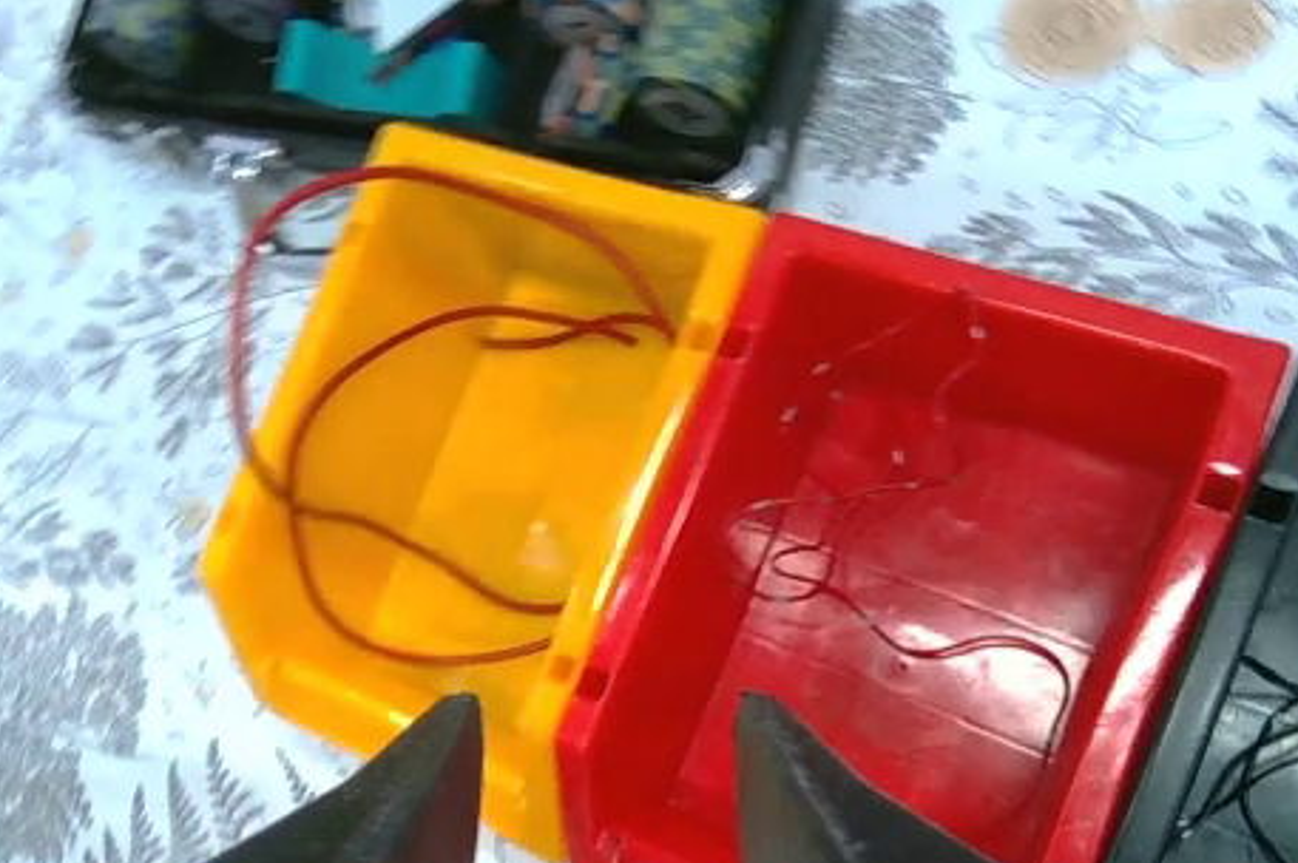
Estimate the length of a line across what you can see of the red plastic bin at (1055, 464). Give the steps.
Actual span ~ 11.8 cm
Opposite edges: (651, 509), (1153, 705)
Apparent span = sqrt((1153 - 651)**2 + (705 - 509)**2) = 539 px
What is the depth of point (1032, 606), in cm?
30.9
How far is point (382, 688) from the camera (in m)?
0.343
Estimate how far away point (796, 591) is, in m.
0.333
